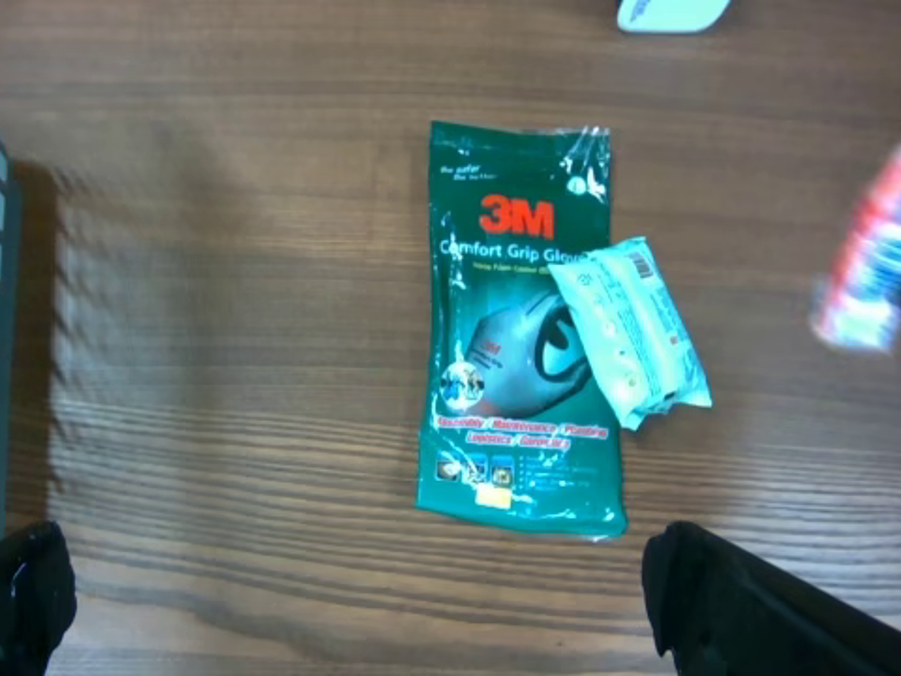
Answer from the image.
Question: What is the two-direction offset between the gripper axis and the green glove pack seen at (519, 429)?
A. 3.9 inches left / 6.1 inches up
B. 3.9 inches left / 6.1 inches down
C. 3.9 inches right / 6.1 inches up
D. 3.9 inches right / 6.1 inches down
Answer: D.

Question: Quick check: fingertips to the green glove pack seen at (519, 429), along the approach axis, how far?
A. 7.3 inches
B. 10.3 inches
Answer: B.

